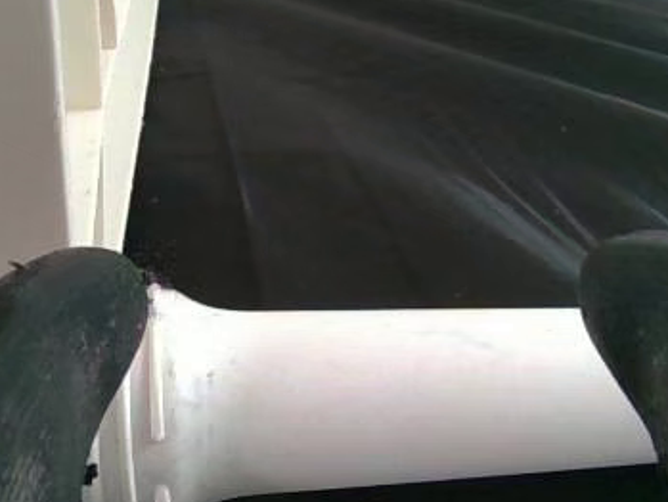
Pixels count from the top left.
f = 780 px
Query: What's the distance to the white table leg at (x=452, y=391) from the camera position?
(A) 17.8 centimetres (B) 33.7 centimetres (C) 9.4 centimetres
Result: (A)
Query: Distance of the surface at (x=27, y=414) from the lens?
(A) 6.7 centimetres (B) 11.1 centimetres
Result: (A)
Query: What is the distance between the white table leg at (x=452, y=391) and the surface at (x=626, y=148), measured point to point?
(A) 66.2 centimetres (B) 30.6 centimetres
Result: (B)
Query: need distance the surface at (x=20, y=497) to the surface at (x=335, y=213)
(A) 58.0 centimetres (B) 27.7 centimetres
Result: (B)
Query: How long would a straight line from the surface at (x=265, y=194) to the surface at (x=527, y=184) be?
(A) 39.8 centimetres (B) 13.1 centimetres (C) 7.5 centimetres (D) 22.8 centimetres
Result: (B)
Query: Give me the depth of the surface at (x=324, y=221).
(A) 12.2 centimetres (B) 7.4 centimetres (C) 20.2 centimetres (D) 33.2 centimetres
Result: (D)
